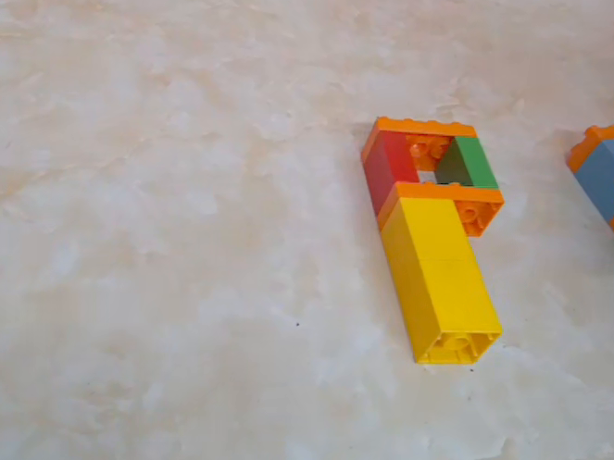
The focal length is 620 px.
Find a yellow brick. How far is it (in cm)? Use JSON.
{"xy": [446, 306], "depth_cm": 30.2}
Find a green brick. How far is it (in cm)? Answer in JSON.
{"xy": [465, 167], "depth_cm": 36.8}
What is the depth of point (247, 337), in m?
0.31
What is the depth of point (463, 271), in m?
0.32
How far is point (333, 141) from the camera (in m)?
0.41
